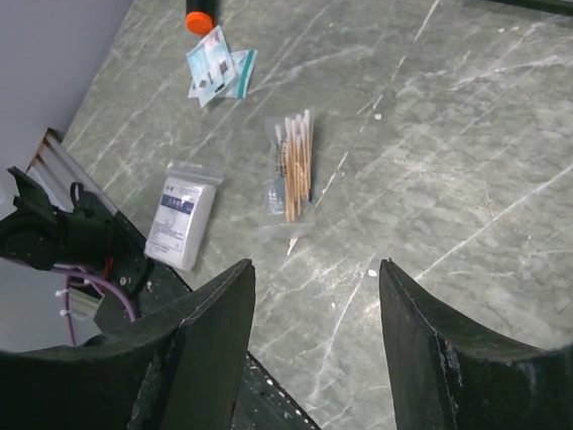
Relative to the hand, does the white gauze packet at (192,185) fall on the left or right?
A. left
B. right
A. left
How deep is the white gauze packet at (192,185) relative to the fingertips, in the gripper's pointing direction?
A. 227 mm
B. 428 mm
A. 227 mm
